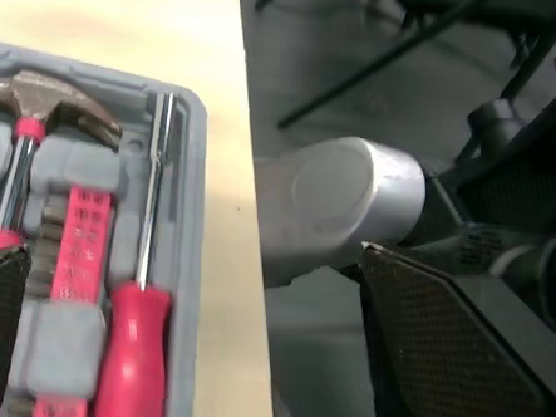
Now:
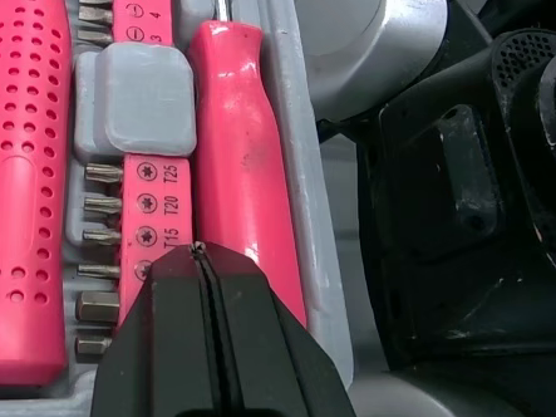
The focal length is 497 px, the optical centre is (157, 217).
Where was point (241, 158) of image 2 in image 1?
[125, 406]
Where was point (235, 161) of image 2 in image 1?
[120, 408]
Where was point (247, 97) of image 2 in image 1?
[141, 352]
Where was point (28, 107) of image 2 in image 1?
out of view
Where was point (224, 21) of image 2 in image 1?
[139, 283]
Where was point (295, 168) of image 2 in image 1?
[169, 414]
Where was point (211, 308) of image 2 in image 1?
out of view
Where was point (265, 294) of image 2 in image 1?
on the gripper
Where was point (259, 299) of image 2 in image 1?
on the gripper
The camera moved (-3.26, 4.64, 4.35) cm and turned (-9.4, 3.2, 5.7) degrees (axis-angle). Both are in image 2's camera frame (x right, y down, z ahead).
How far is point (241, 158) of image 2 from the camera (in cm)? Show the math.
Same point in image 1: (125, 406)
Lens distortion: small
Without the rotation = (125, 406) rotated by (9.4, -3.2, -5.7) degrees = (113, 322)
Shift in y = 322 − 158 = 164 px
Pixels from centre = 322 − 217 = 105 px
Depth = (focal length × move down − pixels from centre × move ahead) ÷ shift = (497 × 4.64 − 105 × 4.35) ÷ 164 = (2306.08 − 456.75) ÷ 164 = 1849.33 ÷ 164 = 11.3 cm
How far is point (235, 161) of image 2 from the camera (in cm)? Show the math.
Same point in image 1: (120, 408)
Lens distortion: small
Without the rotation = (120, 408) rotated by (9.4, -3.2, -5.7) degrees = (109, 324)
Shift in y = 324 − 161 = 163 px
Pixels from centre = 324 − 217 = 107 px
Depth = (focal length × move down − pixels from centre × move ahead) ÷ shift = (497 × 4.64 − 107 × 4.35) ÷ 163 = (2306.08 − 465.45) ÷ 163 = 1840.63 ÷ 163 = 11.3 cm
